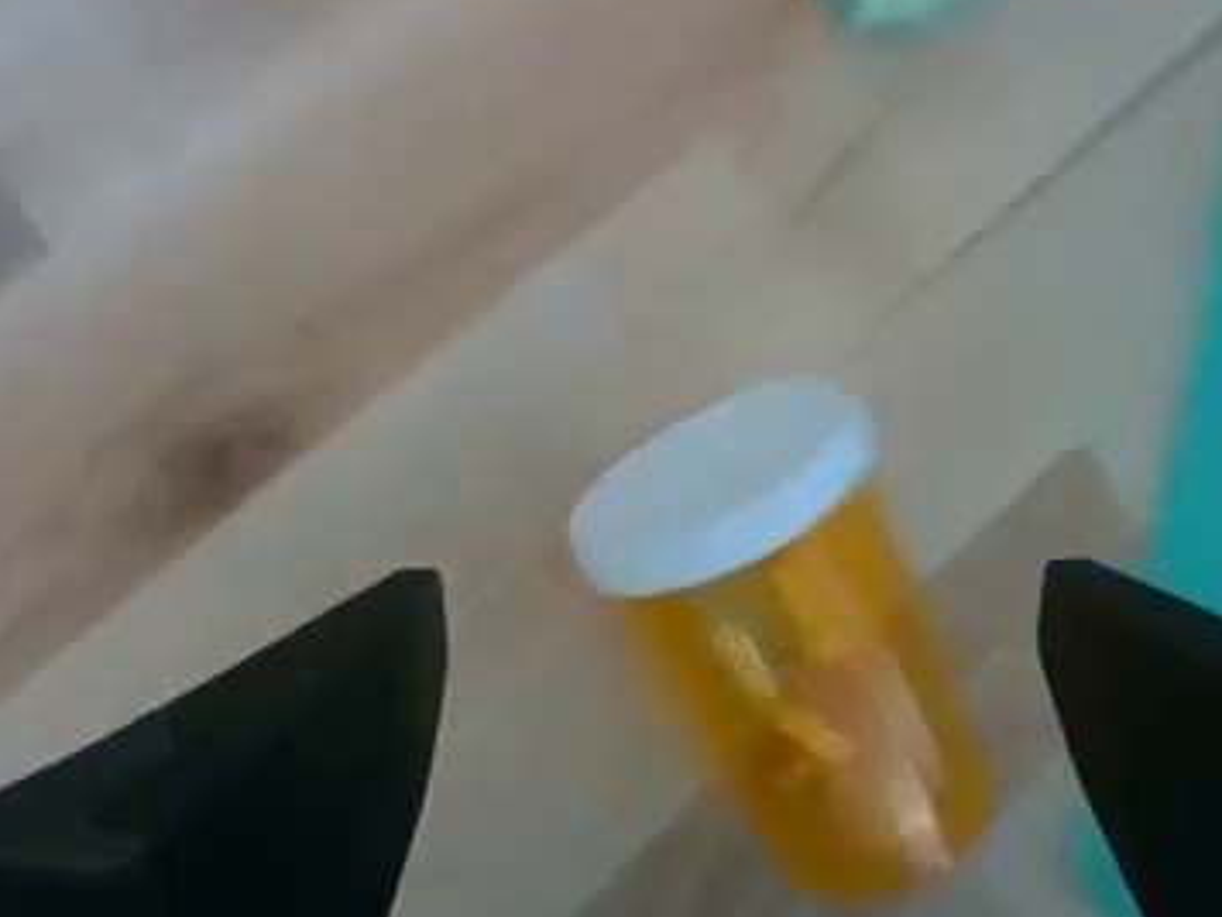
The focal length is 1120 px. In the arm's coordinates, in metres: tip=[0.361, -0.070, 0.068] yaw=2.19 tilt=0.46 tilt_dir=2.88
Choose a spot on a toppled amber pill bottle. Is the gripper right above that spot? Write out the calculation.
Toppled amber pill bottle: at (791, 640)
Going straight down, the gripper lands at: (535, 513)
Offset right in the picture ≈ 0.025 m
Offset up in the picture ≈ -0.014 m
Picture right, in the arm's axes = (cos(yaw), sin(yaw)) = (cos(2.19), sin(2.19)) = (-0.580, 0.814)
Picture up, in the arm's axes = (-sin(yaw), cos(yaw)) = (-0.814, -0.580)
Move = offset right · picture right + offset up · picture up = 0.025 · (-0.580, 0.814) + (-0.014) · (-0.814, -0.580) = (-0.003, 0.028) m
Target = tip + move = (0.361, -0.070) + (-0.003, 0.028) = (0.358, -0.042) m
Length of the move = √((-0.003)² + 0.028²) = 0.028 m
Lined up (within 0.02 m)? 0.028 ≥ 0.02, so no
